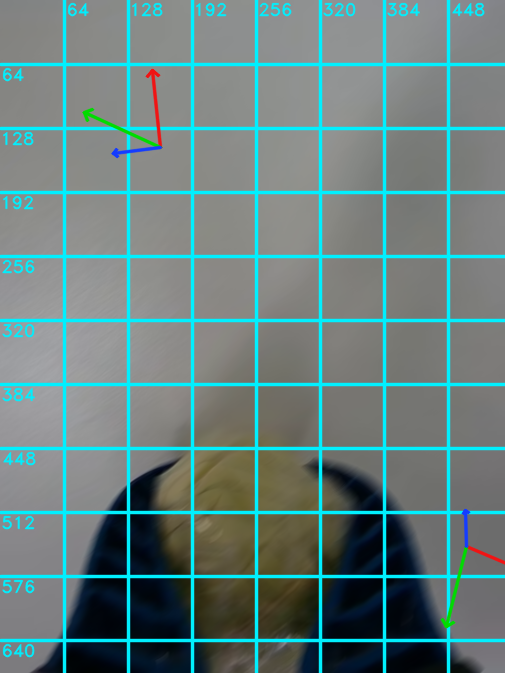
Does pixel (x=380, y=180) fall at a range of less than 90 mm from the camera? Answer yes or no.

No.

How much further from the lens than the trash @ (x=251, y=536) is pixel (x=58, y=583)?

~52 mm.

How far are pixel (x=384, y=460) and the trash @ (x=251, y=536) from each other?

~74 mm.

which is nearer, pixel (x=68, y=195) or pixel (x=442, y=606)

Pixel (x=68, y=195).

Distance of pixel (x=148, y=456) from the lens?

~143 mm.

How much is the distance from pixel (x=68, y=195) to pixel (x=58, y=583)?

~135 mm.

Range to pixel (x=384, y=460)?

~151 mm.

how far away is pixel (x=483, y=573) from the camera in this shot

~160 mm.

